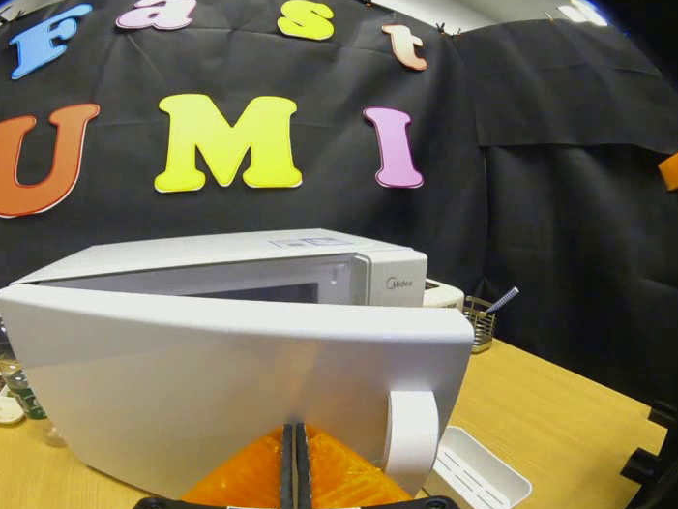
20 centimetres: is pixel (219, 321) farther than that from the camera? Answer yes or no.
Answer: No
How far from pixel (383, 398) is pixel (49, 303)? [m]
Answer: Roughly 0.19 metres.
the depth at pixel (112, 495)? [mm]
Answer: I'd say 143 millimetres.
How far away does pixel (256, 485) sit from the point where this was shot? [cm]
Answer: 7 centimetres.
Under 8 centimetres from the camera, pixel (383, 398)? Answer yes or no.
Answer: No
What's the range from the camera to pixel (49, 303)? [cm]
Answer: Estimated at 11 centimetres.
